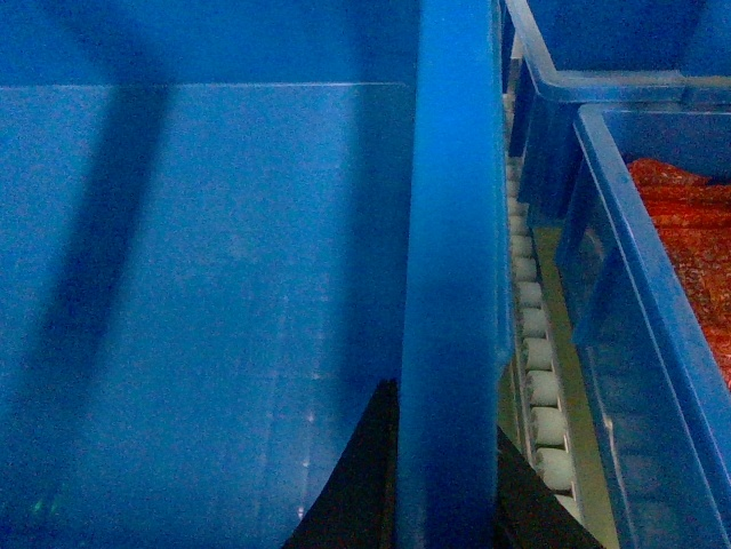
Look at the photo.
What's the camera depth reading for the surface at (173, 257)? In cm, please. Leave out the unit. 26.3
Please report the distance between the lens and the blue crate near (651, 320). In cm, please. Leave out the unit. 23.6
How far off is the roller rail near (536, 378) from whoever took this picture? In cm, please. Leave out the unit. 38.3
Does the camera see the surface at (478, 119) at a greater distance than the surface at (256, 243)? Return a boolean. False
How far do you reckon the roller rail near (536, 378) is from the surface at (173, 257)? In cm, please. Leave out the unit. 29.5
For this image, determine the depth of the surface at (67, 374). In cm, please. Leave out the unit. 24.1
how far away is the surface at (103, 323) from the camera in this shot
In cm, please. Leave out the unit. 25.9
